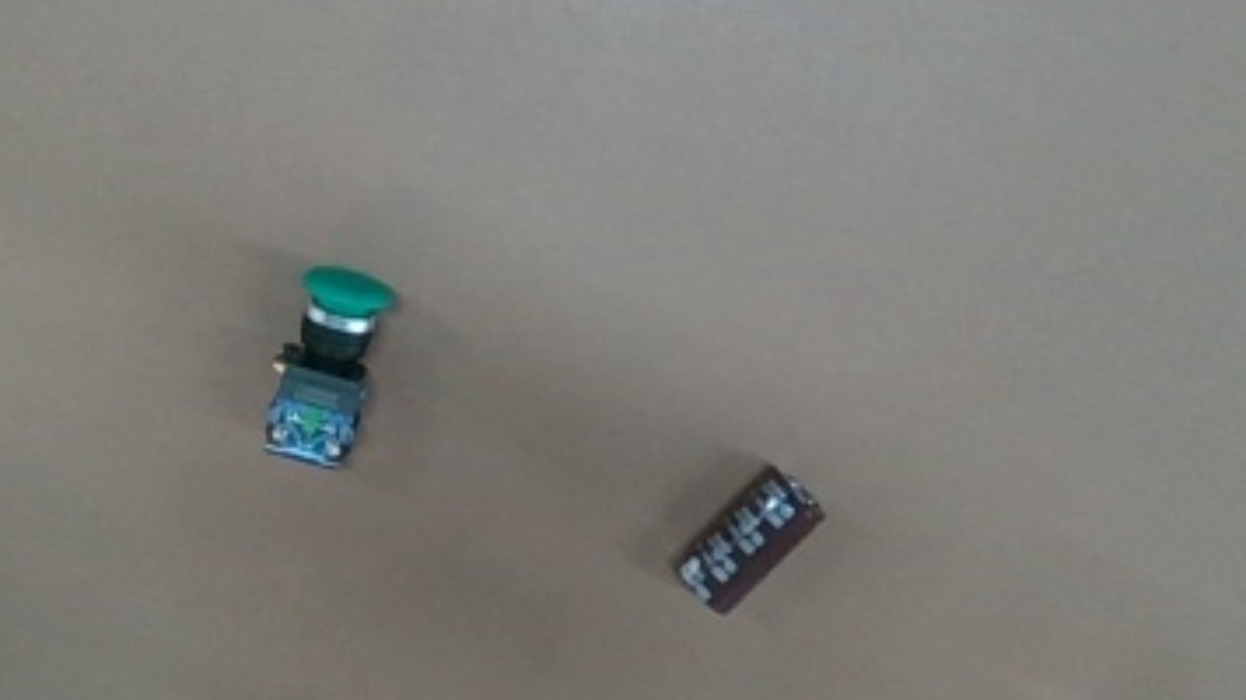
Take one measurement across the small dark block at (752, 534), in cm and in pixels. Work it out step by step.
Real span ≈ 6.3 cm
Edge pixels: (694, 593), (801, 486)
Span in the image = √((801 - 694)² + (593 - 486)²) = 151 px
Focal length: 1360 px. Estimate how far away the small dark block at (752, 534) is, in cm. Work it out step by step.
Distance = focal length · real span / span in the image = 1360 · 6.3 / 151 = 56.7 cm
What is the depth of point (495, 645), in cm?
60.3
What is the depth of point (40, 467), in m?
0.599
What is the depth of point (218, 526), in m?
0.600
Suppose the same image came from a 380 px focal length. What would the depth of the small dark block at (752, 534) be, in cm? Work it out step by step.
Distance = focal length · real span / span in the image = 380 · 6.3 / 151 = 15.9 cm
